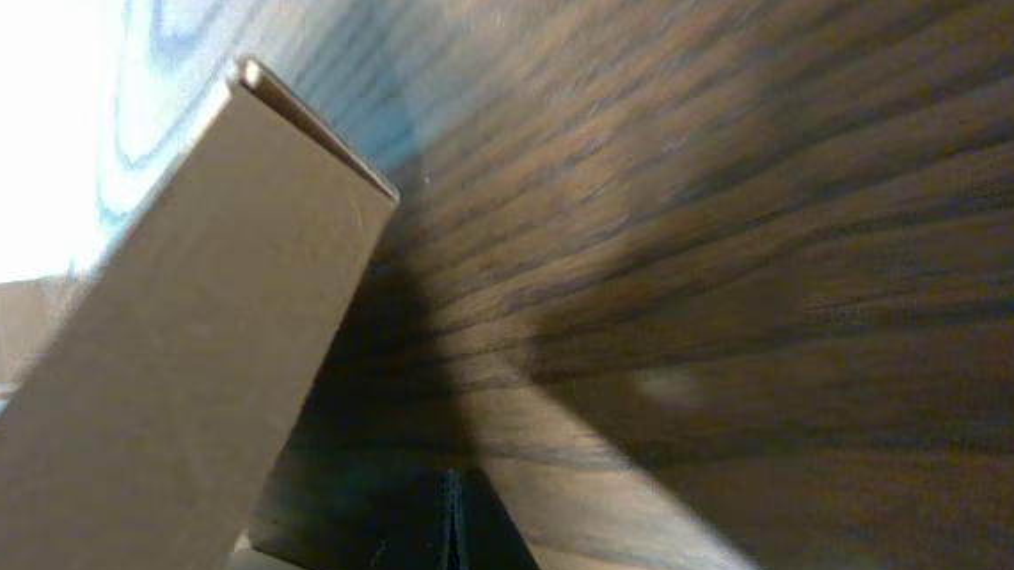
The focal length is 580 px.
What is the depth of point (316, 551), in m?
0.210
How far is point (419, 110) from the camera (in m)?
0.126
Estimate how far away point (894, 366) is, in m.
0.068
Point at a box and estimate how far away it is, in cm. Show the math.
Pixel: (84, 519)
Edges: (61, 330), (263, 475)
Apparent span = sqrt((263 - 61)^2 + (475 - 330)^2) = 249 px
True span ≈ 3.7 cm
Depth = focal length * true span / apparent span = 580 * 3.7 / 249 = 8.6 cm
